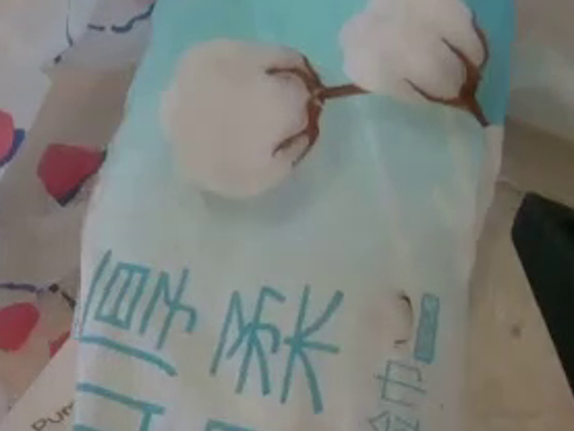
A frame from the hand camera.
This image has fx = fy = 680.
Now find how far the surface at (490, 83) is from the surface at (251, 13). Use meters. approx. 0.066 m
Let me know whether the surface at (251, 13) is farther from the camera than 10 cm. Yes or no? yes
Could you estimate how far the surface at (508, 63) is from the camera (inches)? approx. 7.7 in
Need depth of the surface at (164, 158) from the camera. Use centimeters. approx. 16.1 cm
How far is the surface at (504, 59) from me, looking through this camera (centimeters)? approx. 19.3 cm
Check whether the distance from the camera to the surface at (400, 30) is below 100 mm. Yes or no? no
